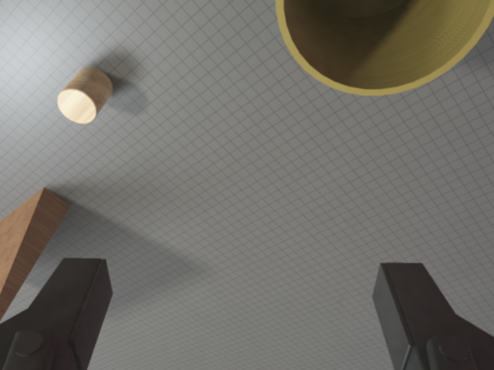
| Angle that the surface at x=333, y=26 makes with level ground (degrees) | 90 |
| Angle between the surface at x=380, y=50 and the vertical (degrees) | 0 |
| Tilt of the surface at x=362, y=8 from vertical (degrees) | 90 |
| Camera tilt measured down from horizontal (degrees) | 49 |
